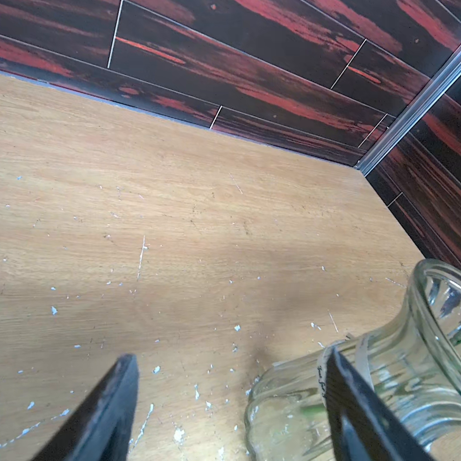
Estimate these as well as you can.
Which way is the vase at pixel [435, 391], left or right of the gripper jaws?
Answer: right
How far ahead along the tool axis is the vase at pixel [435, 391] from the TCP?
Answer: 0.03 m
